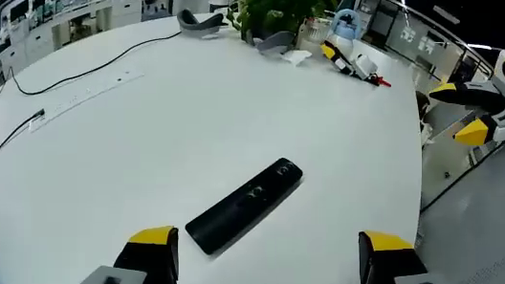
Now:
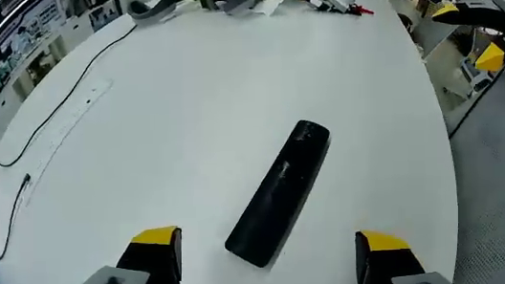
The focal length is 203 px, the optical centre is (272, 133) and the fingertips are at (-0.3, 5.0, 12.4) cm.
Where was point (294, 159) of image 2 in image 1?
[265, 184]
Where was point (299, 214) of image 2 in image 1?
[254, 228]
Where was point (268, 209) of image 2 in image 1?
[230, 213]
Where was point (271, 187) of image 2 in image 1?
[237, 199]
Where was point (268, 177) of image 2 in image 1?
[238, 191]
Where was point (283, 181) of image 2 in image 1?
[250, 197]
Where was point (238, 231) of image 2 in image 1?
[202, 221]
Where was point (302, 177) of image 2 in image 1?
[265, 199]
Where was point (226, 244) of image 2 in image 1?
[186, 227]
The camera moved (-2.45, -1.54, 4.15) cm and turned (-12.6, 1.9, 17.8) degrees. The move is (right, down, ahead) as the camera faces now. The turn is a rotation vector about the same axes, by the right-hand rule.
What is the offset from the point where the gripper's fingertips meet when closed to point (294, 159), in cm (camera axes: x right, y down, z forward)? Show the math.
Match in image 1: (265, 184)
Lens distortion: small
Without the rotation = (265, 184) rotated by (12.6, -1.9, -17.8) degrees = (267, 140)
Disparity in x = 267 − 294 = -27 px
Pixels from centre = 267 − 272 = -5 px
Depth = (focal length × move right − pixels from centre × move ahead) ÷ disparity = (203 × (-2.45) − (-5) × 4.15) ÷ (-27) = (-497.35 − (-20.75)) ÷ (-27) = -476.6 ÷ (-27) = 17.7 cm
Right of the camera = (x − centre x) × depth ÷ focal length = (294 − 272) × 17.7 ÷ 203 = 1.9 cm
Down from the camera = (y − centre y) × depth ÷ focal length = (159 − 133) × 17.7 ÷ 203 = 2.3 cm
Offset = (right, down, depth) − fingertips = (1.9, 2.3, 17.7) − (-0.3, 5.0, 12.4) = (2.2, -2.7, 5.3) cm
Would the fingertips close on that exact spot? no
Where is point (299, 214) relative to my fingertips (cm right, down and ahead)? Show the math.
Match in image 1: (254, 228)
Lens distortion: too large to triangulate
Depth ≈ 16.6 cm
Right of the camera ≈ 2.4 cm
Down from the camera ≈ 7.1 cm
Offset = (right, down, depth) − fingertips = (2.4, 7.1, 16.6) − (-0.3, 5.0, 12.4) = (2.7, 2.1, 4.2) cm
Would the fingertips close on that exact spot? no
